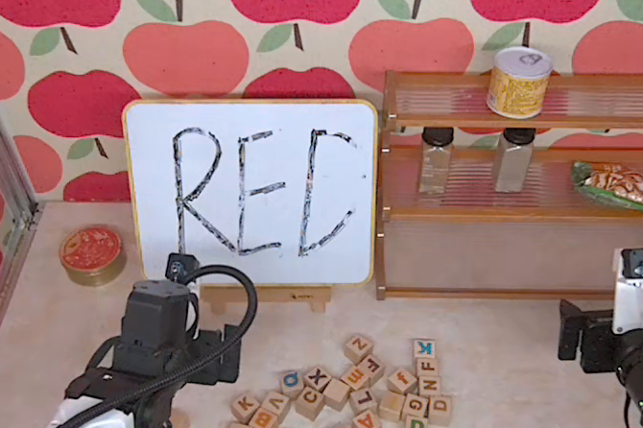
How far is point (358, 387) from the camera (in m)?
0.971
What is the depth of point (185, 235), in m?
1.024
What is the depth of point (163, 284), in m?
0.716
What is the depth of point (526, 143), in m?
0.970
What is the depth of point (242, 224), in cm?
101.2
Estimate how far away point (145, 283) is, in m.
0.710
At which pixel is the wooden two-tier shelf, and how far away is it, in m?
(607, 192), 0.972 m
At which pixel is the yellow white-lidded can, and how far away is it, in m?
(513, 95), 0.903 m
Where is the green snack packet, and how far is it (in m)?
(635, 189), 0.962 m
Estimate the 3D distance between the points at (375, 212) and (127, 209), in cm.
35.4
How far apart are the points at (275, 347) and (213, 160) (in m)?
0.290
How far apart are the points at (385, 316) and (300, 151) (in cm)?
28.9
